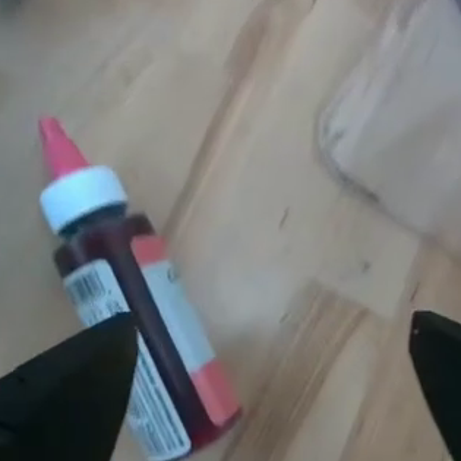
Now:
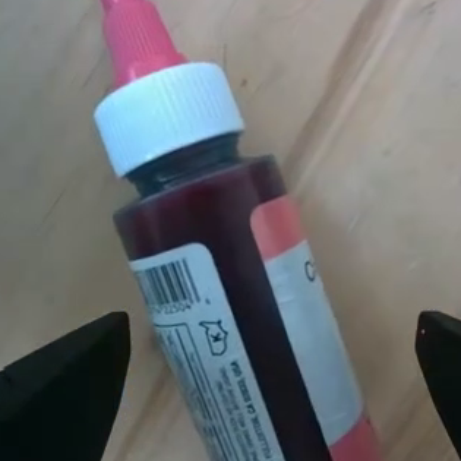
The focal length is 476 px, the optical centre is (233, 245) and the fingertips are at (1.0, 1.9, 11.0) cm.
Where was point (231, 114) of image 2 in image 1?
[119, 192]
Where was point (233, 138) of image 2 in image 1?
[120, 205]
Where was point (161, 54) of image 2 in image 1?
[77, 164]
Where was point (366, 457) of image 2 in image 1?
[217, 384]
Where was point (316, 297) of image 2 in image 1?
[177, 292]
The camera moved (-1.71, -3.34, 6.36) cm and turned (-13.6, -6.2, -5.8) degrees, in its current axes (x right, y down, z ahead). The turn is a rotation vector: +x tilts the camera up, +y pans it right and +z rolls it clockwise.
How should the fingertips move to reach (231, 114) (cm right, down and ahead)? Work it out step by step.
Match in image 1: (119, 192)
Lens distortion: small
Corrected for the turn = (119, 192) rotated by (13.6, 6.2, 5.8) degrees = (179, 65)
Shift in x = 179 − 231 = -52 px
Pixels from centre = 179 − 233 = -54 px
Depth = (focal length × move right − pixels from centre × move ahead) / shift = (476 × (-1.71) − (-54) × 6.36) / (-52) = (-813.96 − (-343.44)) / (-52) = -470.52 / (-52) = 9.0 cm
Right of the camera = (x − centre x) × depth / focal length = (231 − 233) × 9.0 / 476 = 0.0 cm
Down from the camera = (y − centre y) × depth / focal length = (114 − 245) × 9.0 / 476 = -2.5 cm
Offset = (right, down, depth) − fingertips = (0.0, -2.5, 9.0) − (1.0, 1.9, 11.0) = (-1.0, -4.4, -2.0) cm
Between the fingers? no
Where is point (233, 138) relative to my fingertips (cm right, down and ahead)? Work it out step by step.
Match in image 1: (120, 205)
Lens distortion: small
Corrected for the turn = (120, 205) rotated by (13.6, 6.2, 5.8) degrees = (180, 79)
Shift in y = 79 − 138 = -59 px
Pixels from centre = 79 − 245 = -166 px
Depth = (focal length × move down − pixels from centre × move ahead) / shift = (476 × (-3.34) − (-166) × 6.36) / (-59) = (-1589.84 − (-1055.76)) / (-59) = -534.08 / (-59) = 9.1 cm
Right of the camera = (x − centre x) × depth / focal length = (233 − 233) × 9.1 / 476 = 0.0 cm
Down from the camera = (y − centre y) × depth / focal length = (138 − 245) × 9.1 / 476 = -2.0 cm
Offset = (right, down, depth) − fingertips = (0.0, -2.0, 9.1) − (1.0, 1.9, 11.0) = (-1.0, -3.9, -1.9) cm
Between the fingers? no
